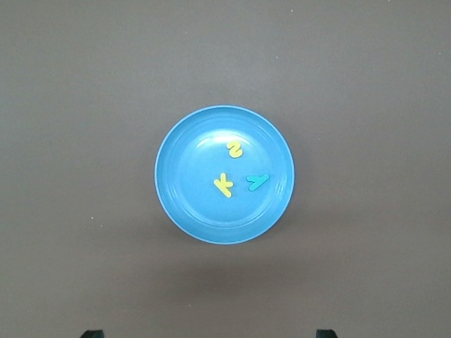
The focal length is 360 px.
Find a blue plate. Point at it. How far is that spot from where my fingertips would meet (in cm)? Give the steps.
Where the fingertips would meet: pixel (211, 337), depth ≈ 16.4 cm
Blue plate: pixel (224, 165), depth ≈ 52.2 cm
Forward = object depth - fingertip depth = 52.2 - 16.4 = 35.8 cm
Right of the fingertips ≈ -0.4 cm
Down from the fingertips ≈ -11.6 cm
Distance = √(forward² + right² + down²) = √(35.8² + (-0.4)² + (-11.6)²) = 37.6 cm
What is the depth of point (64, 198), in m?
0.534
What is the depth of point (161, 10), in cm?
49.1
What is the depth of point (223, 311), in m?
0.565
